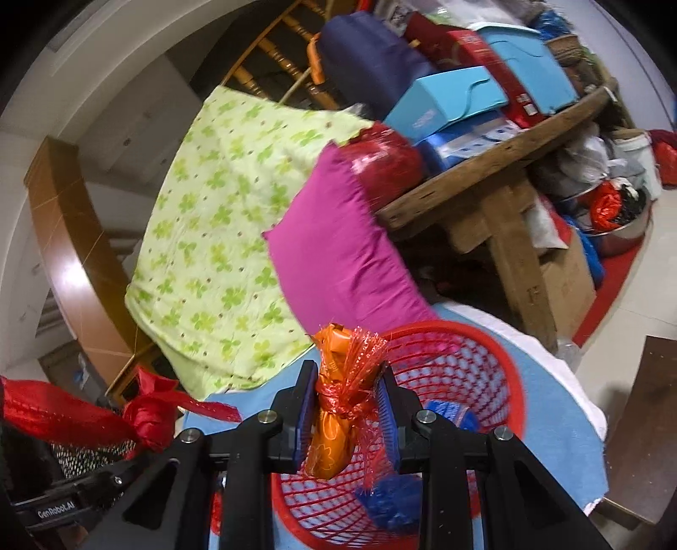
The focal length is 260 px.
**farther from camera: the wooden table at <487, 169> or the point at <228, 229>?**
point at <228, 229>

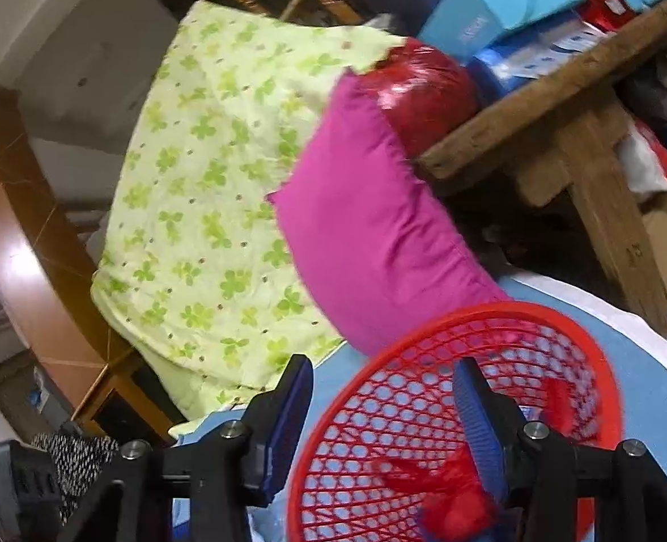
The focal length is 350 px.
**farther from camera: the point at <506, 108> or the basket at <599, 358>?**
point at <506, 108>

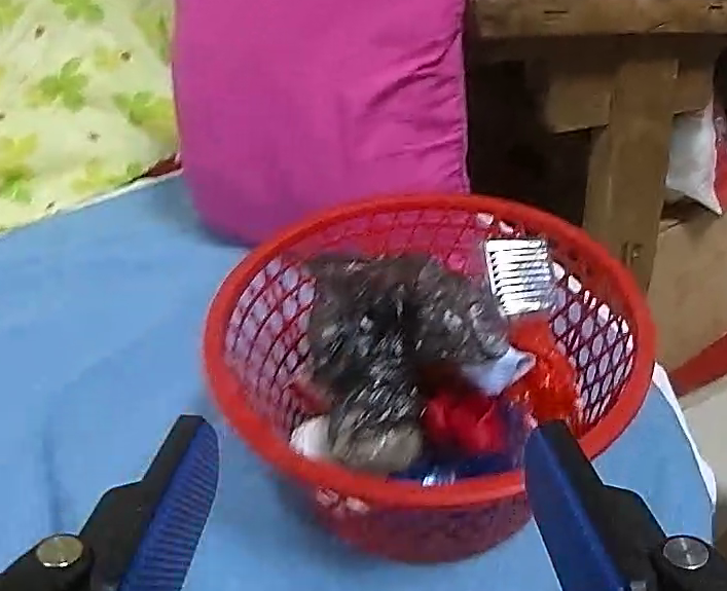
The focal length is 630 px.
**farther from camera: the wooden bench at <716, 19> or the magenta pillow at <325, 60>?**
wooden bench

